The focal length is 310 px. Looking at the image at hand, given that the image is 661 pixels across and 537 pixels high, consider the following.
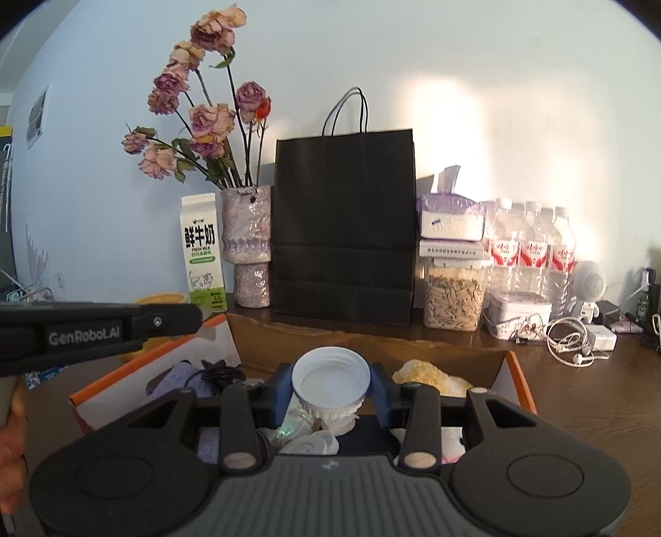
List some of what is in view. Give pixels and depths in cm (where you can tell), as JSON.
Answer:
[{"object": "purple cloth", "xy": [178, 378], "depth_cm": 24.5}, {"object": "orange cardboard box", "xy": [518, 369], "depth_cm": 21.8}, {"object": "white screw lid", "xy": [330, 378], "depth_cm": 13.8}, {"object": "black cable", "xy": [220, 371]}, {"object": "plush toy", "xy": [429, 378]}]

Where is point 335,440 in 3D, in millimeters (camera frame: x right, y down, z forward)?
(3, 101, 200)

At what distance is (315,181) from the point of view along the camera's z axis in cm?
50.2

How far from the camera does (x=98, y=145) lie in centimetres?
78.7

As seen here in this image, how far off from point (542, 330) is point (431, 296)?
20.4cm

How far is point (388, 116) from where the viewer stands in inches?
20.26

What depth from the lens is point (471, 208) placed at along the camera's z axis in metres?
0.408

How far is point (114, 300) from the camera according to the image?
944mm

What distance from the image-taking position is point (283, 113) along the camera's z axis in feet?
1.873

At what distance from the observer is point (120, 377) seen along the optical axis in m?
0.219

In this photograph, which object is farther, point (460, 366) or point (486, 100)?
point (486, 100)

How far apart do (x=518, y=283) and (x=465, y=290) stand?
0.446ft

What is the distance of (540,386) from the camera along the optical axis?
11.95 inches

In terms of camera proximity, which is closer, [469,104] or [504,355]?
[504,355]

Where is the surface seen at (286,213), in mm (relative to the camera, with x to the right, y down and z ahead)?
(-80, -150, 531)

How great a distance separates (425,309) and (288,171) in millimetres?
337

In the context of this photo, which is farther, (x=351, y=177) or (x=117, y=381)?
(x=351, y=177)

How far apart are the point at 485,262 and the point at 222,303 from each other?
0.480 meters
